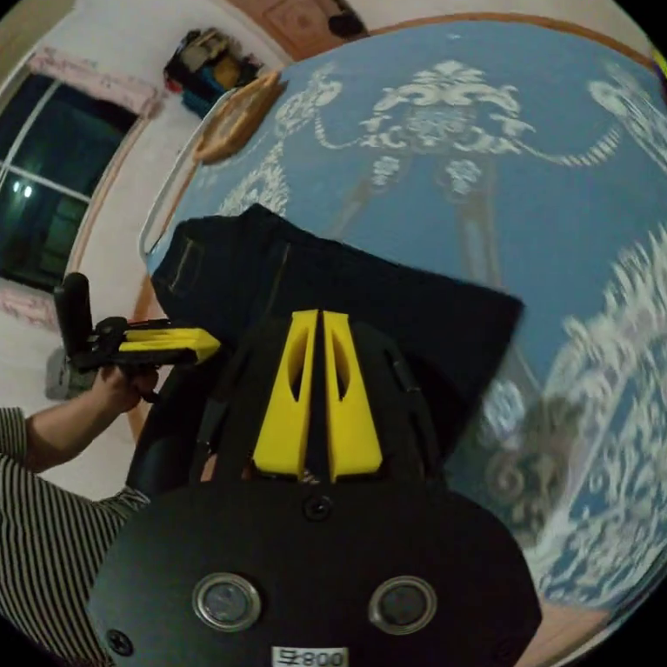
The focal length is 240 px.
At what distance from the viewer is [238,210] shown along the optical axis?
1.583 feet

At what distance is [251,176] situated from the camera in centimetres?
48.8

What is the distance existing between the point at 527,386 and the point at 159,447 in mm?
511

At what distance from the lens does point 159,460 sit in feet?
1.047

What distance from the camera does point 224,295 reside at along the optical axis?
1.282 feet

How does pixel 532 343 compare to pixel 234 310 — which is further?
pixel 234 310

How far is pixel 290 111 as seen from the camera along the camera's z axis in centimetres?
47.5

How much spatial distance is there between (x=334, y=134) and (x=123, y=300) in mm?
3093

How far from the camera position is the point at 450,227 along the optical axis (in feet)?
0.753

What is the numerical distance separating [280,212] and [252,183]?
0.575 ft

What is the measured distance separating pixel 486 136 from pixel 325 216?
24.8 cm

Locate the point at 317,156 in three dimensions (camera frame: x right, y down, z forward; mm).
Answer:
(-24, -315, 372)

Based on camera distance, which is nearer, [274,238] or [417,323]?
[417,323]

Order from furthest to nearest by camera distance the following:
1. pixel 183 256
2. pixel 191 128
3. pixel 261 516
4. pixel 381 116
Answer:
pixel 191 128, pixel 183 256, pixel 381 116, pixel 261 516

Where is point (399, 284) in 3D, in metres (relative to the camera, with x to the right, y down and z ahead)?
(0.067, -0.049, 0.240)

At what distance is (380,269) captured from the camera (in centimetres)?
25.3

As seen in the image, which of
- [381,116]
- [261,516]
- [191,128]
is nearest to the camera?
[261,516]

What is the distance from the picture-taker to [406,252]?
0.832 ft

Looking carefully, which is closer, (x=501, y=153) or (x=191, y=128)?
(x=501, y=153)

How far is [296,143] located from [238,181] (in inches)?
7.58

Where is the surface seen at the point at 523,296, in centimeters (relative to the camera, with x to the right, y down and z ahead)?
(17.0, -3.1, 18.1)

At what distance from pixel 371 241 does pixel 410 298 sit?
9.6cm

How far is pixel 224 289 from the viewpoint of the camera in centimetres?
39.3
